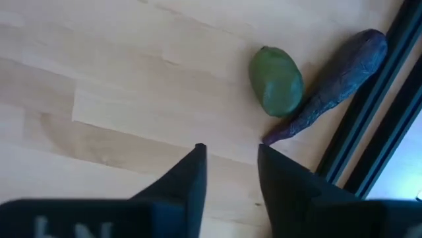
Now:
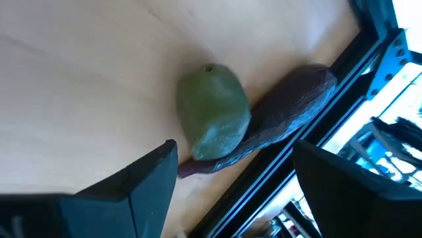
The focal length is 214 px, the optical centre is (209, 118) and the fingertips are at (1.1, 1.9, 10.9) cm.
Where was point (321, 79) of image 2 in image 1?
[366, 38]
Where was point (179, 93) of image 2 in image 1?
[249, 74]
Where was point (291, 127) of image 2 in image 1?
[350, 84]
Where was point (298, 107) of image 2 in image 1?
[347, 65]
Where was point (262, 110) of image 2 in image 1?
[321, 79]
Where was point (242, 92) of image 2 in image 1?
[292, 61]
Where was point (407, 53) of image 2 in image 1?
out of view
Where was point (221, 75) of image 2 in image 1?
[271, 51]
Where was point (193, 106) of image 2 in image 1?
[257, 75]
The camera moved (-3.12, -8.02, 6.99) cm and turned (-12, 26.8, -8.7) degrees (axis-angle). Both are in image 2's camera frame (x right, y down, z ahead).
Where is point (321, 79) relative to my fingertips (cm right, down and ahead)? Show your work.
Match in image 1: (366, 38)
Lens distortion: small
Corrected for the turn = (366, 38) rotated by (12, -26.8, 8.7) degrees = (263, 20)
Shift in y = 20 - 79 = -59 px
Pixels from centre = 20 - 118 = -98 px
Depth = (focal length × move down - pixels from centre × move ahead) / shift = (214 × (-8.02) - (-98) × 6.99) / (-59) = (-1716.28 - (-685.02)) / (-59) = -1031.26 / (-59) = 17.5 cm
Right of the camera = (x - centre x) × depth / focal length = (321 - 209) × 17.5 / 214 = 9.2 cm
Down from the camera = (y - centre y) × depth / focal length = (79 - 118) × 17.5 / 214 = -3.2 cm
From the fingertips = (right, down, depth) - fingertips = (9.2, -3.2, 17.5) - (1.1, 1.9, 10.9) = (8.1, -5.1, 6.6) cm
Would the fingertips close on that exact spot? no
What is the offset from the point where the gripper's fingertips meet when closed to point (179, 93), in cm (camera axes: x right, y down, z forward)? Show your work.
Match in image 1: (249, 74)
Lens distortion: small
Corrected for the turn = (249, 74) rotated by (12, -26.8, 8.7) degrees = (157, 22)
Shift in y = 22 - 93 = -71 px
Pixels from centre = 22 - 118 = -96 px
Depth = (focal length × move down - pixels from centre × move ahead) / shift = (214 × (-8.02) - (-96) × 6.99) / (-71) = (-1716.28 - (-671.04)) / (-71) = -1045.24 / (-71) = 14.7 cm
Right of the camera = (x - centre x) × depth / focal length = (179 - 209) × 14.7 / 214 = -2.1 cm
Down from the camera = (y - centre y) × depth / focal length = (93 - 118) × 14.7 / 214 = -1.7 cm
From the fingertips = (right, down, depth) - fingertips = (-2.1, -1.7, 14.7) - (1.1, 1.9, 10.9) = (-3.2, -3.6, 3.8) cm
Would the fingertips close on that exact spot? no
